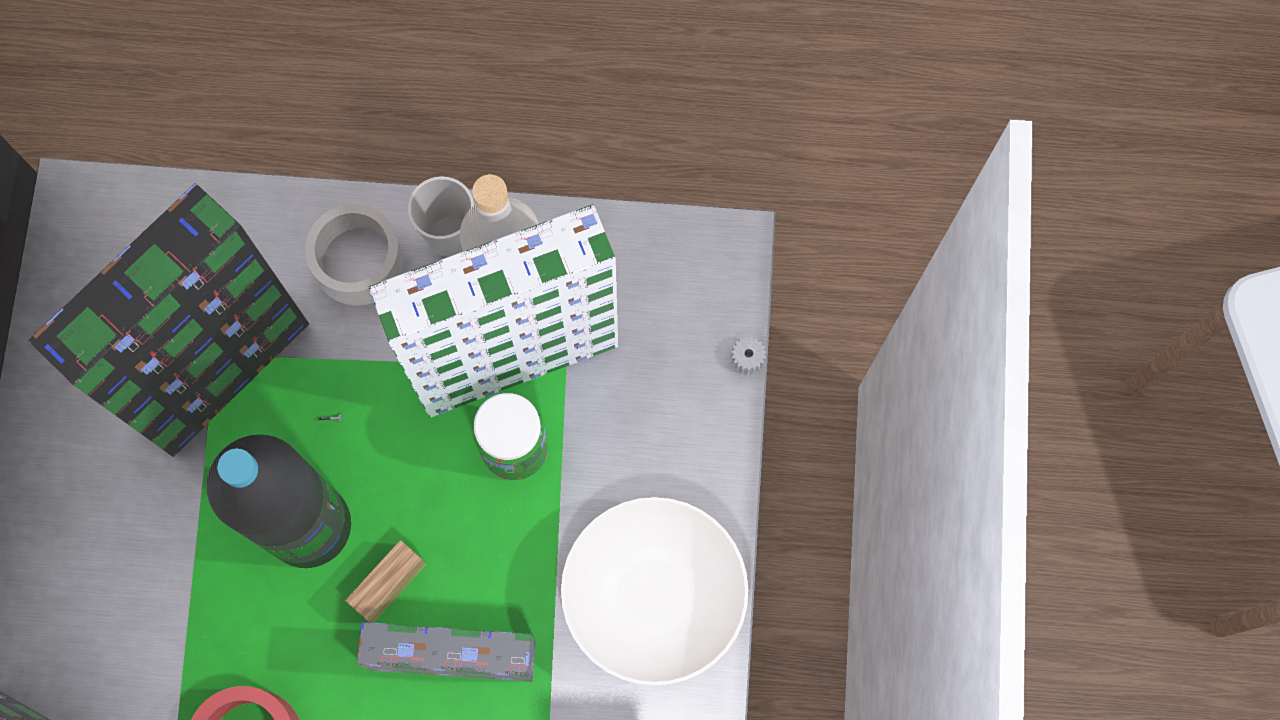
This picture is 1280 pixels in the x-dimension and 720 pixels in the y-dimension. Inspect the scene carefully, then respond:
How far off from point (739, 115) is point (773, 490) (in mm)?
610

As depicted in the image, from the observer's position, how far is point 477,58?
262.9cm

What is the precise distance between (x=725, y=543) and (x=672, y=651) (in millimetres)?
120

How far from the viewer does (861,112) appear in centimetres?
260.9

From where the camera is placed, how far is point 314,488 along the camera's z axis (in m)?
1.46

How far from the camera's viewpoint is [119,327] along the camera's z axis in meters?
1.38

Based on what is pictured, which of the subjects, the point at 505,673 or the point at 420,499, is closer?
the point at 505,673

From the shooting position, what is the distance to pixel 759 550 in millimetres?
2428

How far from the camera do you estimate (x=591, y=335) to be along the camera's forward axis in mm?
1617

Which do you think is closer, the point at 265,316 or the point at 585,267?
the point at 585,267

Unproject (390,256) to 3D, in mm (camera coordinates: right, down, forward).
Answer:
(-257, -107, 1674)

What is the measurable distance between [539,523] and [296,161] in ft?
3.73

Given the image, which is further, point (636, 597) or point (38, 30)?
point (38, 30)

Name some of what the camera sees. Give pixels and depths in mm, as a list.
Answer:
- bowl (654,591): 1632 mm
- gear (745,361): 1675 mm

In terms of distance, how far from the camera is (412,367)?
1.49 metres

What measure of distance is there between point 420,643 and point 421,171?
1.20m

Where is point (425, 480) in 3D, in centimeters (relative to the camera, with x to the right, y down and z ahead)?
(-21.9, 12.3, 166.2)

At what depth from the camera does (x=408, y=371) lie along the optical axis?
149.5 cm
